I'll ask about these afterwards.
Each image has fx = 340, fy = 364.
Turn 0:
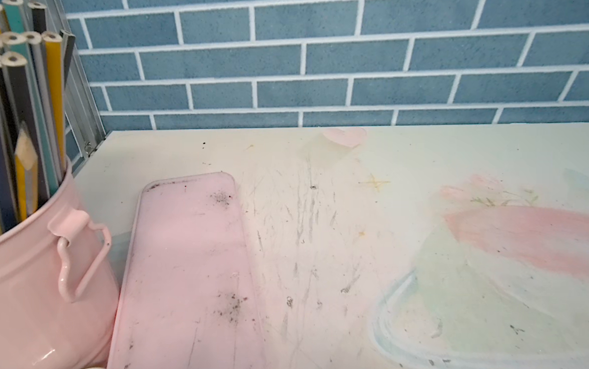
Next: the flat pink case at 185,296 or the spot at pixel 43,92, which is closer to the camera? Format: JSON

{"estimate": "spot at pixel 43,92"}

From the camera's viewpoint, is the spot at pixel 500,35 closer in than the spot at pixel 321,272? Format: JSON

{"estimate": false}

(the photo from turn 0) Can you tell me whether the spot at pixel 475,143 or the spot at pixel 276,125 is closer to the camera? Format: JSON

{"estimate": "spot at pixel 475,143"}

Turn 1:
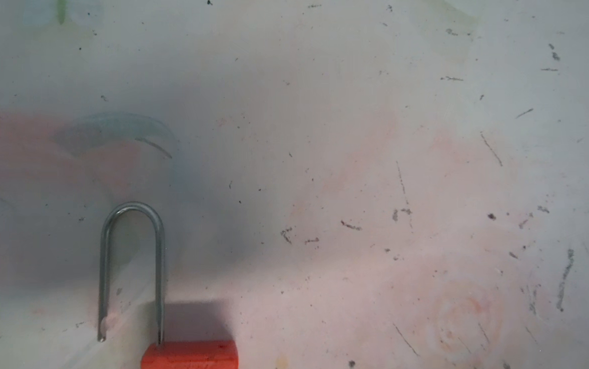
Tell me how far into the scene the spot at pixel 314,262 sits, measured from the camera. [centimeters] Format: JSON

{"estimate_cm": 16.1}

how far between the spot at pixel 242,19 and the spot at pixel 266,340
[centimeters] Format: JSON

{"estimate_cm": 14.3}

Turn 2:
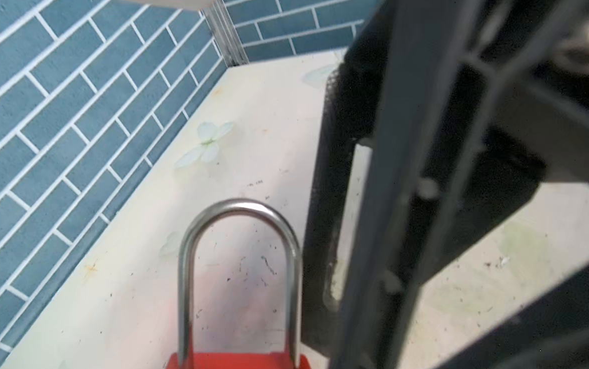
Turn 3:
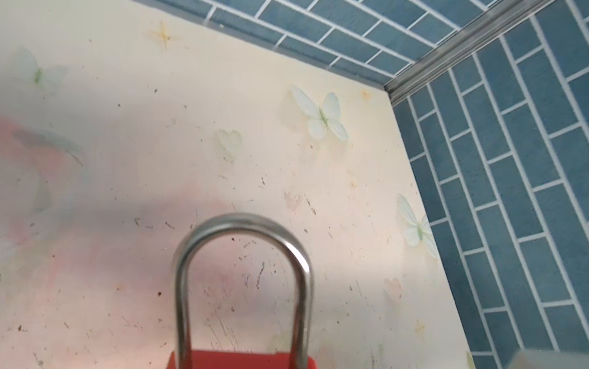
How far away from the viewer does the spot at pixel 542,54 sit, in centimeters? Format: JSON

{"estimate_cm": 59.7}

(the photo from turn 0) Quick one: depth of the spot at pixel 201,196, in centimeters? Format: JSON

{"estimate_cm": 28.8}

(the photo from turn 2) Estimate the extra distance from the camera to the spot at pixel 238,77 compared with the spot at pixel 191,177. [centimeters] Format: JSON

{"estimate_cm": 15.9}

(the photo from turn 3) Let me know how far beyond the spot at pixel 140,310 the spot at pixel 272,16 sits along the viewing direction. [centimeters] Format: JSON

{"estimate_cm": 24.2}

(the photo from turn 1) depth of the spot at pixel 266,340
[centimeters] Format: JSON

{"estimate_cm": 15.2}

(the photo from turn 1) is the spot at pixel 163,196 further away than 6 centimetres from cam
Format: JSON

{"estimate": true}

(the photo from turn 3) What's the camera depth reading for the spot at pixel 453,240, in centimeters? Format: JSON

{"estimate_cm": 66.1}

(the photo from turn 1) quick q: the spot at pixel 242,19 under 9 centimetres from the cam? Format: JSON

{"estimate": false}

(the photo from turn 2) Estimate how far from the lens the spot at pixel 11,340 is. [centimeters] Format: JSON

{"estimate_cm": 40.0}

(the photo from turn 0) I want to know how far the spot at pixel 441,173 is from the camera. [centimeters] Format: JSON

{"estimate_cm": 37.8}

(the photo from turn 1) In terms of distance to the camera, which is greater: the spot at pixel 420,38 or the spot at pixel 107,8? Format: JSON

{"estimate": "spot at pixel 420,38"}

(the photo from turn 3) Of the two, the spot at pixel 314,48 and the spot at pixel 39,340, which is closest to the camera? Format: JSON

{"estimate": "spot at pixel 39,340"}

